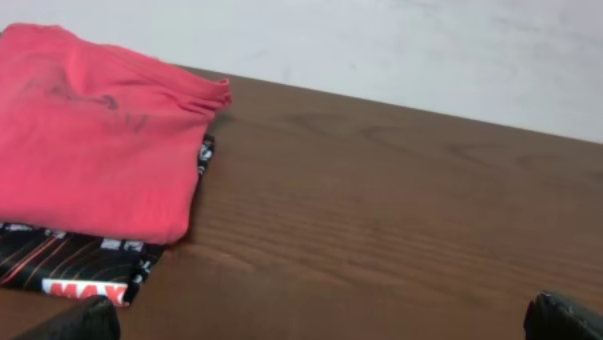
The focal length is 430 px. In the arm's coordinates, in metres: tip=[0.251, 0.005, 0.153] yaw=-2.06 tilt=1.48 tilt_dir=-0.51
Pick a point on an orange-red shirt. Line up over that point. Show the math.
Orange-red shirt: at (56, 138)
Spot straight below the gripper: below the picture
Error right in the picture ~ -0.174 m
Error up in the picture ~ 0.205 m
Picture right, in the arm's axes = (cos(yaw), sin(yaw)) = (cos(-2.06), sin(-2.06)) = (-0.470, -0.883)
Picture up, in the arm's axes = (-sin(yaw), cos(yaw)) = (0.883, -0.470)
Move = error right * picture right + error up * picture up = -0.174 * (-0.470, -0.883) + 0.205 * (0.883, -0.470) = (0.263, 0.057) m
Goal = tip + move = (0.251, 0.005) + (0.263, 0.057) = (0.514, 0.062) m
Length of the move = sqrt(0.263**2 + 0.057**2) = 0.269 m
Lined up already (within 0.02 m)? 0.269 >= 0.02, so no
